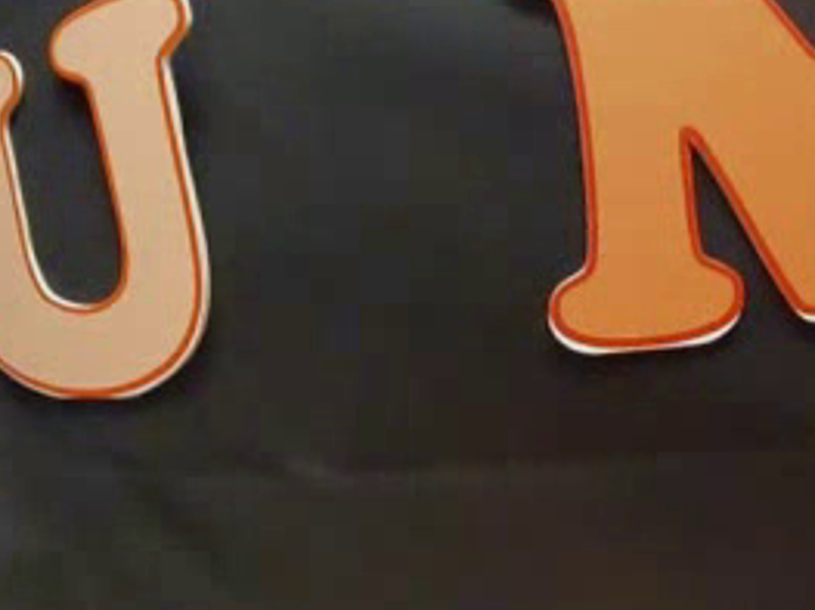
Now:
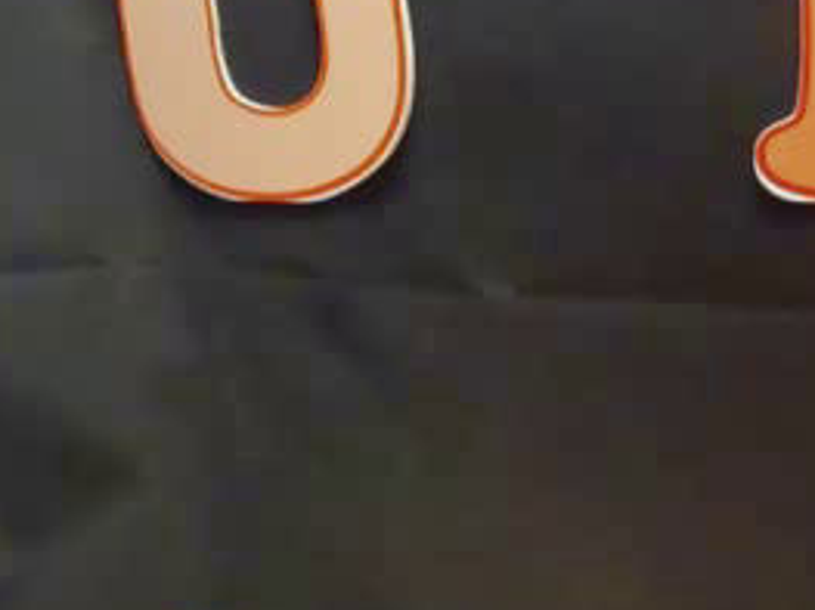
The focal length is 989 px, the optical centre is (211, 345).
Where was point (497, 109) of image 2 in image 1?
[293, 293]
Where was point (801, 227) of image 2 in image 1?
[604, 376]
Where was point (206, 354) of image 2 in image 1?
[41, 546]
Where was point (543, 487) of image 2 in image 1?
out of view
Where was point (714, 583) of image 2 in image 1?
out of view
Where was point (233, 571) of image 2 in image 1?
out of view
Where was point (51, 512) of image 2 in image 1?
out of view
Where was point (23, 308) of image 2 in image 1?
out of view
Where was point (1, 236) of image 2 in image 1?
out of view
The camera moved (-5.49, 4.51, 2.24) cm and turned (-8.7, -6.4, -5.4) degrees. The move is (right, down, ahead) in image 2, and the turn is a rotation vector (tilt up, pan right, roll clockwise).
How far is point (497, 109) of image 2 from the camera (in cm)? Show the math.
Same point in image 1: (293, 293)
Lens distortion: too large to triangulate
Estimated depth ≈ 62.6 cm
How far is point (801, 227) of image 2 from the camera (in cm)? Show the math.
Same point in image 1: (604, 376)
Lens distortion: too large to triangulate
Estimated depth ≈ 54.8 cm
